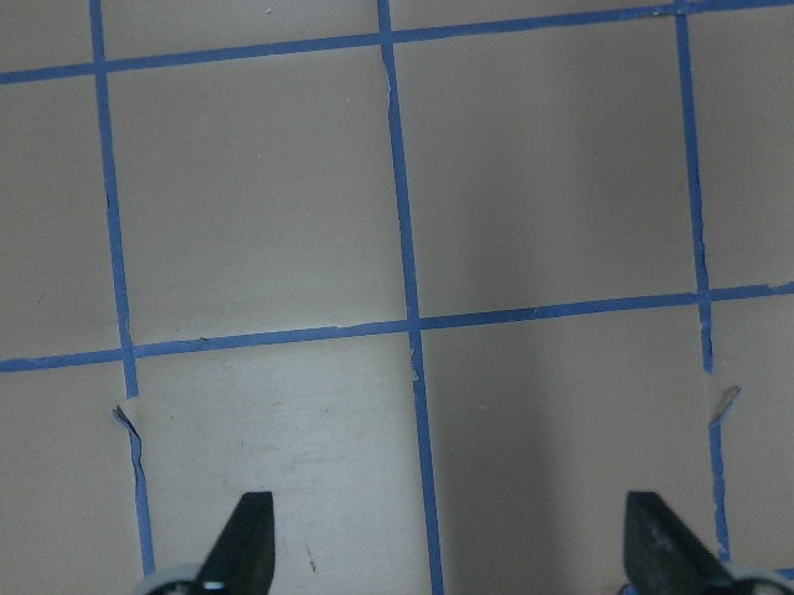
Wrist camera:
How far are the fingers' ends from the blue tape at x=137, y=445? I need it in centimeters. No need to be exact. about 40 centimeters
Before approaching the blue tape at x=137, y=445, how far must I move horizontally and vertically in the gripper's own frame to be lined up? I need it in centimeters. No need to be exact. left by 23 centimeters, down by 10 centimeters
